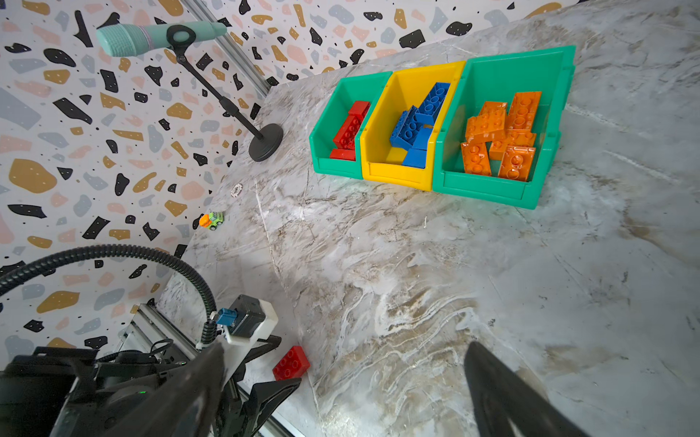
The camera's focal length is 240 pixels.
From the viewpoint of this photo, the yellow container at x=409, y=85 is 42.7 cm away.
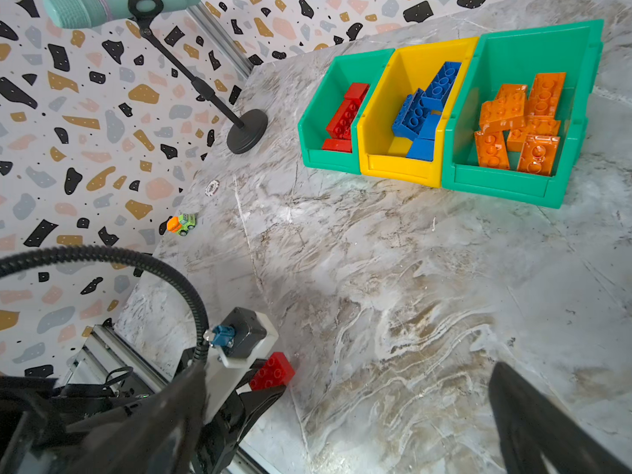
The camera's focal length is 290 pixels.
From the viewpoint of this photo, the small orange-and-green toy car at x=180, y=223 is 60.8 cm away.
